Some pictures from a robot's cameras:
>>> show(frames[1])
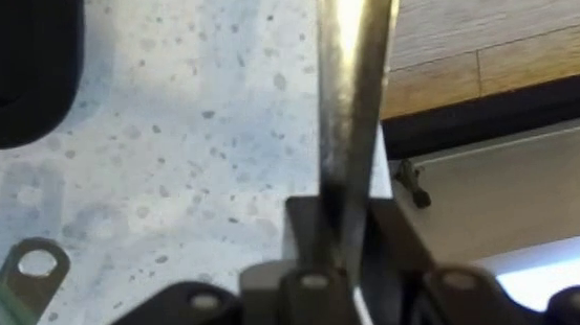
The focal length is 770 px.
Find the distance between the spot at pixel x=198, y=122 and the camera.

0.218 metres

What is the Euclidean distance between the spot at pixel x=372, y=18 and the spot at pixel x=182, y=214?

0.112 metres

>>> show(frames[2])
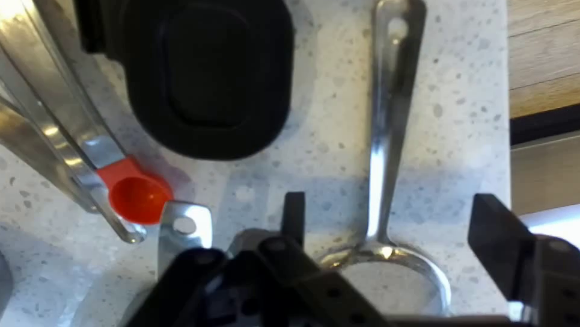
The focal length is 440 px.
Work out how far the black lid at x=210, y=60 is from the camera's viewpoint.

0.138 metres

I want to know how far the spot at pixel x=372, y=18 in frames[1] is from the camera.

0.141 metres

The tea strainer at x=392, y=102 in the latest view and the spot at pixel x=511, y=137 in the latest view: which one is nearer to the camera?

the tea strainer at x=392, y=102 in the latest view

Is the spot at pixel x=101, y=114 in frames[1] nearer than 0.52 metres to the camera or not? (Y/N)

Y

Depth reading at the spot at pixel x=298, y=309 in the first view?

0.121 metres

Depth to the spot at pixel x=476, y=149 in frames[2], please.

0.169 metres

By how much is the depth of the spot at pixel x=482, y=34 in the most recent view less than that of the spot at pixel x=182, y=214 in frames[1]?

0.088 metres

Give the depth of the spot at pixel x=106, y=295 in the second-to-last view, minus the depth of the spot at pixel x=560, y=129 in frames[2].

-0.920 metres

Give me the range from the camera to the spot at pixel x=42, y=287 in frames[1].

0.208 metres

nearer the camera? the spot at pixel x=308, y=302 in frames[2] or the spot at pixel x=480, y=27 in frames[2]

the spot at pixel x=308, y=302 in frames[2]

